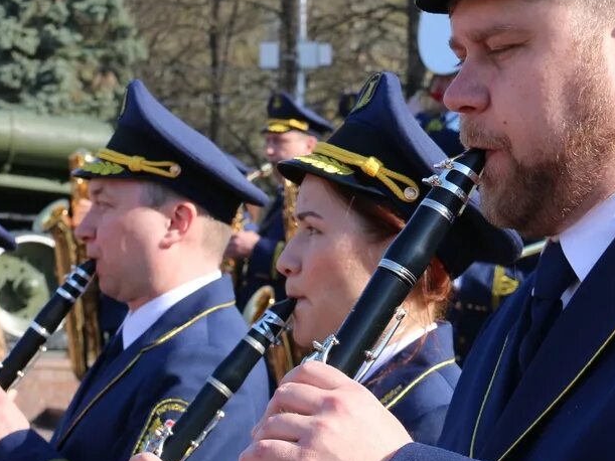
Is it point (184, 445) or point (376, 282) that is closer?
point (376, 282)

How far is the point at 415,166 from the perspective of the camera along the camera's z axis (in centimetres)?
350

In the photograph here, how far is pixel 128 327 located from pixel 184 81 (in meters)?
25.8

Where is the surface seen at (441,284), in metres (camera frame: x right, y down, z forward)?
(0.30, 0.12, 3.57)

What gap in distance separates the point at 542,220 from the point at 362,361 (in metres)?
0.39

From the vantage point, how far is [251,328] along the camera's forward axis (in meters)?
3.60

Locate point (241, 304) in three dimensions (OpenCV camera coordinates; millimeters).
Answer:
(-441, 491, 10501)

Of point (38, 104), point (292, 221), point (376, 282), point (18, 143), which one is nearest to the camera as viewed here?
point (376, 282)

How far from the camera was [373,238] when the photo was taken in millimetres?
3532

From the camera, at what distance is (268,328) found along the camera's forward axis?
3.58 metres

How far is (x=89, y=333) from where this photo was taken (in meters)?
9.61

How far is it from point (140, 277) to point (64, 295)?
41 centimetres

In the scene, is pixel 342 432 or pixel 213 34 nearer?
pixel 342 432

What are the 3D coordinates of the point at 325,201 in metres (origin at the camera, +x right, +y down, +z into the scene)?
(0.04, -0.06, 3.56)

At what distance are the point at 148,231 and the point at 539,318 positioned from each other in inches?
85.2

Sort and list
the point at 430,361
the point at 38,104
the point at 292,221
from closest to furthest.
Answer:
the point at 430,361 < the point at 292,221 < the point at 38,104

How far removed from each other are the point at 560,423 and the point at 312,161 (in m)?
1.53

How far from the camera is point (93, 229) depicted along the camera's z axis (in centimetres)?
442

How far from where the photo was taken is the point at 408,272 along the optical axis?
96.5 inches

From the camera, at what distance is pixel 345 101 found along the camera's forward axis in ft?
39.4

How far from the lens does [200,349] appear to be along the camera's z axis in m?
4.03

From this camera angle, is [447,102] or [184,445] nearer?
[447,102]

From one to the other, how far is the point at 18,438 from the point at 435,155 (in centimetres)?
128
